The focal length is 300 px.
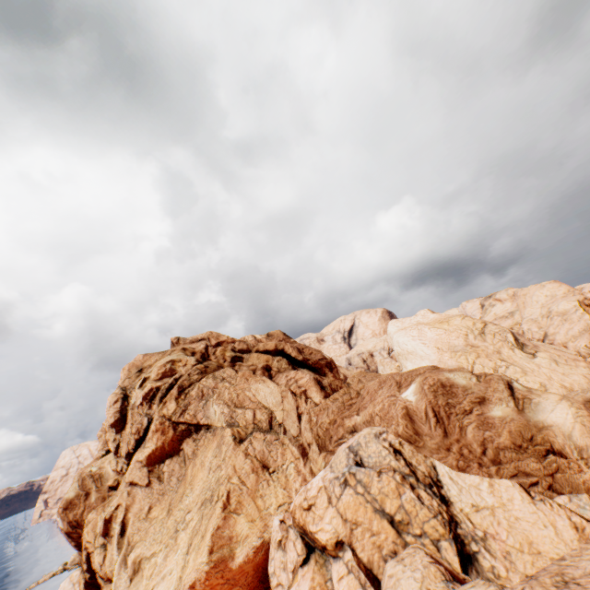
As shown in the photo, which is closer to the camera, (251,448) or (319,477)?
(319,477)

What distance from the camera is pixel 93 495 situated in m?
37.1

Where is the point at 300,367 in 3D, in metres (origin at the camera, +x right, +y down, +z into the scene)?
(0.90, 10.83, 44.16)

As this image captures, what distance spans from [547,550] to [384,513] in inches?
360

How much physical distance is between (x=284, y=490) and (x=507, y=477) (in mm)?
17037

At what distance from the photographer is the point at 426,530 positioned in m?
18.6

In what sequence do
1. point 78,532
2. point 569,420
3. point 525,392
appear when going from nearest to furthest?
point 569,420 → point 525,392 → point 78,532

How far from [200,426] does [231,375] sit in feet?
20.7

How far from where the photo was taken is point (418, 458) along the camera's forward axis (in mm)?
22625

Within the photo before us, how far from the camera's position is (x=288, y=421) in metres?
31.4

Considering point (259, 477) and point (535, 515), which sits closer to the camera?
point (535, 515)

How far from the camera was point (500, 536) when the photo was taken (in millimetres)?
18312

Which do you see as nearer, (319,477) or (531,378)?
(319,477)

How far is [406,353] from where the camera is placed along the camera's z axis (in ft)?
121

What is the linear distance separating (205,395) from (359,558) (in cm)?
1985

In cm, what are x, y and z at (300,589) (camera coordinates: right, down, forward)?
(38, 1844, 1847)

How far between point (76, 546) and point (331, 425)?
38369 millimetres

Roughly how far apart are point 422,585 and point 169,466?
73.8ft

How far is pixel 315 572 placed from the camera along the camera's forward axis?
1919 cm

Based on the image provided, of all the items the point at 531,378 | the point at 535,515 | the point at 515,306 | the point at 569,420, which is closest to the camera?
the point at 535,515

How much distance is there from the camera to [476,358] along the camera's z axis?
3148 centimetres

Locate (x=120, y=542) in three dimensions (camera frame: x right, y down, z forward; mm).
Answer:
(-14277, 20229, 24109)

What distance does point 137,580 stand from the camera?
72.0 feet
